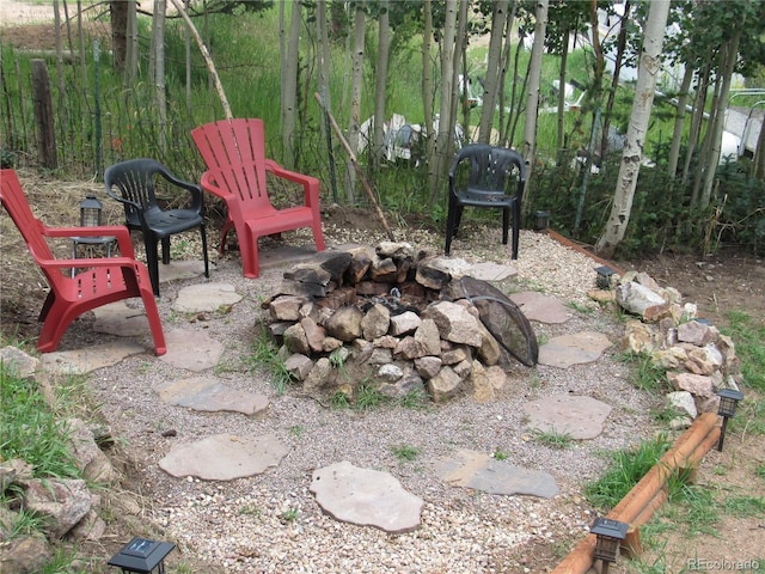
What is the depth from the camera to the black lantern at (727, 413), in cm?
320.9
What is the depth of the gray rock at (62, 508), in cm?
212.3
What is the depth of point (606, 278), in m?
4.820
